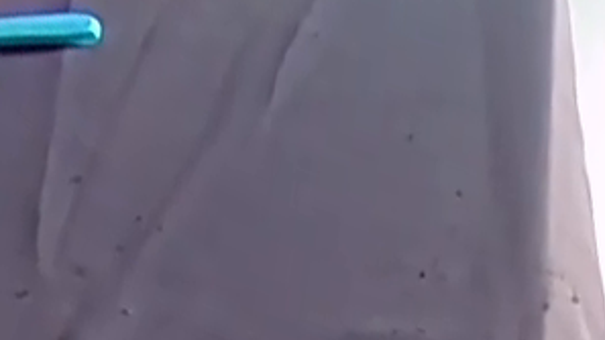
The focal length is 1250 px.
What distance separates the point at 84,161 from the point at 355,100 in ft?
0.422

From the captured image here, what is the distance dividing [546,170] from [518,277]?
0.231 feet

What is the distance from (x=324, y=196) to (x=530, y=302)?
102mm

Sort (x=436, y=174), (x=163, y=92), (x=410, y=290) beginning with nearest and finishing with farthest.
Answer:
1. (x=410, y=290)
2. (x=436, y=174)
3. (x=163, y=92)

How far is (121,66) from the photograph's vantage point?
2.035 ft

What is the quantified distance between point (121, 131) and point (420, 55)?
0.147m

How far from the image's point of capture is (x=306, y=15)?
654 mm

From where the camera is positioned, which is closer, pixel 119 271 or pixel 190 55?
pixel 119 271

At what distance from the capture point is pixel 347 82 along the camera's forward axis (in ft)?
2.004

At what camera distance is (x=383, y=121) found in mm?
580

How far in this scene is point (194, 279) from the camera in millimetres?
493

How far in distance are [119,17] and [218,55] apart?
10.1cm

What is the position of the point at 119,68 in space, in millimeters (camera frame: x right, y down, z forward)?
(-88, -49, 619)

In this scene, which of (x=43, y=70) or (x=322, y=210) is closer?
(x=322, y=210)

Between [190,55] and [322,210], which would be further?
[190,55]

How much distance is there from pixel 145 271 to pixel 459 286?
12.5cm

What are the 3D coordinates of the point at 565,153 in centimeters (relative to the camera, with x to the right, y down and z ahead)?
(11.9, -0.8, 55.9)

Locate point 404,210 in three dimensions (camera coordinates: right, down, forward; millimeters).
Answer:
(42, 17, 514)

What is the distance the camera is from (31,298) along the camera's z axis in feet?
1.643

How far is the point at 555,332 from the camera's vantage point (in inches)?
17.94

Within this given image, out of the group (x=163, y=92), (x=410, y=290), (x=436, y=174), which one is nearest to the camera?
(x=410, y=290)

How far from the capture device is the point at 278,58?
2.050ft

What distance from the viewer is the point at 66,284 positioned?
19.79 inches
